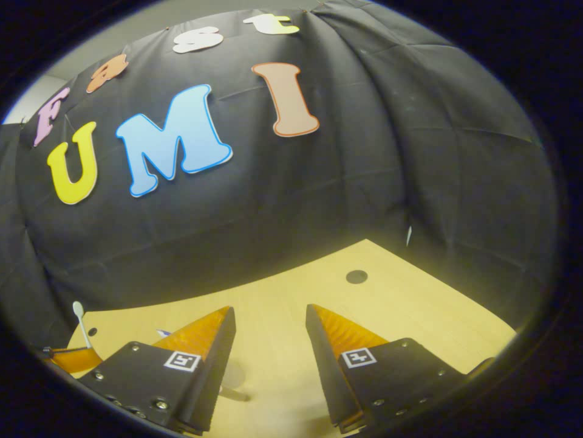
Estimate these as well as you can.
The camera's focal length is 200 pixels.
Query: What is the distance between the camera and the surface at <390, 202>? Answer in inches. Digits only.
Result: 25.7
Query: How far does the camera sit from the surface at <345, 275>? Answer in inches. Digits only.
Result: 19.1
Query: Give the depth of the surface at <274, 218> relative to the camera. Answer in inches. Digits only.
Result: 22.6
